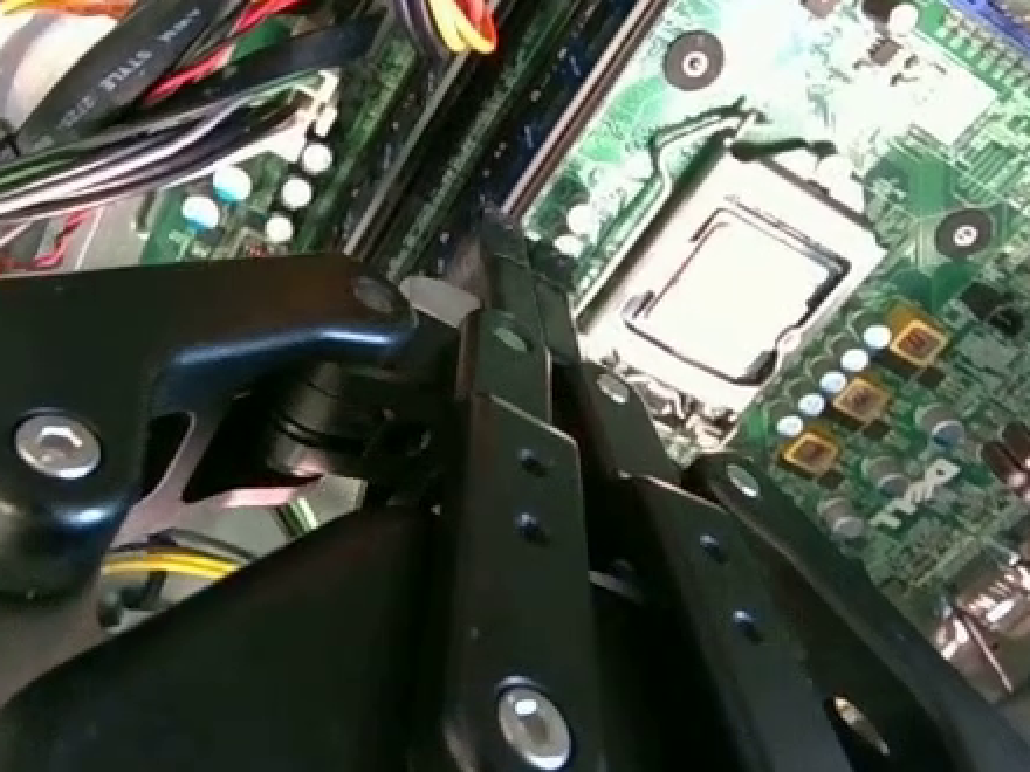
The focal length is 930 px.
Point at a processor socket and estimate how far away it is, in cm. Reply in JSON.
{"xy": [752, 258], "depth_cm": 20.0}
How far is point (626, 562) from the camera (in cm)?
9.6
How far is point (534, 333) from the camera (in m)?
0.13
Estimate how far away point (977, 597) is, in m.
0.26
